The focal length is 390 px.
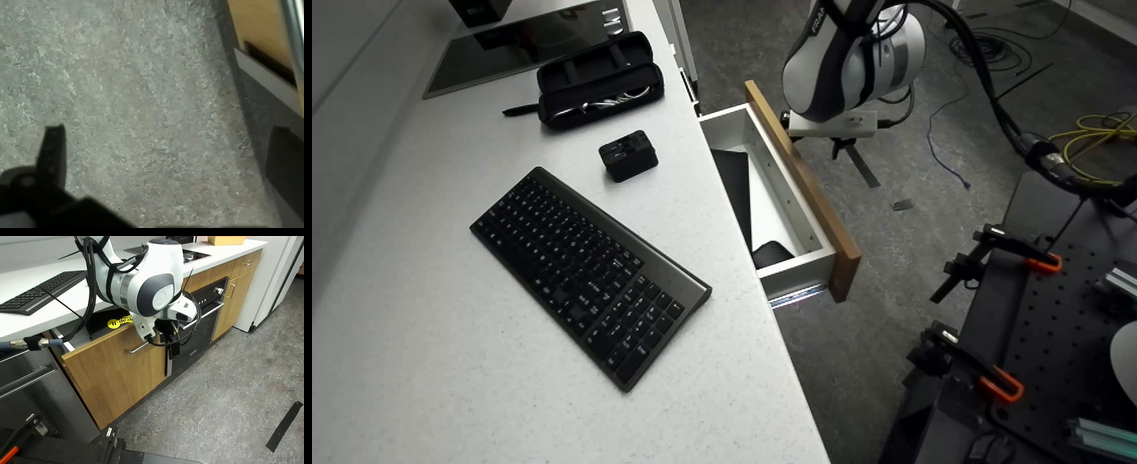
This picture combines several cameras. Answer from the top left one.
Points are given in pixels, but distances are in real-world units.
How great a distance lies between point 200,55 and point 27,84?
1.387 ft

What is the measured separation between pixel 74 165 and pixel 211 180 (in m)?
0.388

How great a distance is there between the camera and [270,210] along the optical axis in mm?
1223

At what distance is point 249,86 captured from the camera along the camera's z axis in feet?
3.318

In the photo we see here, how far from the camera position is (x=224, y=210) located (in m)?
1.188

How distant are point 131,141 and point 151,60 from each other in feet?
0.741

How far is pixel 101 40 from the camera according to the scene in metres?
0.880

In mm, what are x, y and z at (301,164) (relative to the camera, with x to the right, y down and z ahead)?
(51, 17, 146)

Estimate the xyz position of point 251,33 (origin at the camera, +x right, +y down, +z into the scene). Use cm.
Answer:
(17.8, -14.7, 73.5)

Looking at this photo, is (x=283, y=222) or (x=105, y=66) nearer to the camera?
(x=105, y=66)

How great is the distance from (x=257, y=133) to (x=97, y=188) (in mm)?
453

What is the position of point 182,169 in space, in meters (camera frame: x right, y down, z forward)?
(0.080, 0.153, 1.093)

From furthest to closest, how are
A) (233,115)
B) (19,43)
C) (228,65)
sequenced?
(233,115) → (228,65) → (19,43)

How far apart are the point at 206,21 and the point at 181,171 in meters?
0.418

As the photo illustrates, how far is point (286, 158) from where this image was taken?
15.6cm

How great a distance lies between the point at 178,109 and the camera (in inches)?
39.54

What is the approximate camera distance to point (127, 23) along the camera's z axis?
2.871 ft

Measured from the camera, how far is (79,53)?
882mm

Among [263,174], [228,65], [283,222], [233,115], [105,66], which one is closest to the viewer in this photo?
[105,66]

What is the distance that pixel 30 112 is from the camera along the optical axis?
3.028 feet

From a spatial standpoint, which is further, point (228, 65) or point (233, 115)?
point (233, 115)

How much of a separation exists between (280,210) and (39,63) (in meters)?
0.829

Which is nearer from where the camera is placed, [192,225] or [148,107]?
[148,107]
